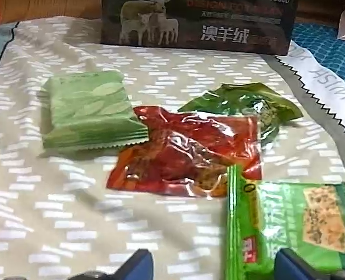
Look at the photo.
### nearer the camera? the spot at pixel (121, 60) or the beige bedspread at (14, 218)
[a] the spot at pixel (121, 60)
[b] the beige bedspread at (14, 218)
b

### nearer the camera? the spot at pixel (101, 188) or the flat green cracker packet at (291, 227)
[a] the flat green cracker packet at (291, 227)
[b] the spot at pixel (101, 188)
a

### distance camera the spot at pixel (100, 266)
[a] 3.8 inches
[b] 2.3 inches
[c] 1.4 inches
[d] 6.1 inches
d

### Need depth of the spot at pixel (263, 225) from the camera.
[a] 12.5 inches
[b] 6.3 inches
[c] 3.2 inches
b

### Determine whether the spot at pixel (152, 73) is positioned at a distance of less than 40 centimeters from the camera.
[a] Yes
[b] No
a

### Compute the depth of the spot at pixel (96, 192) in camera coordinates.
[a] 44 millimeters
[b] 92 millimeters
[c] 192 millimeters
c

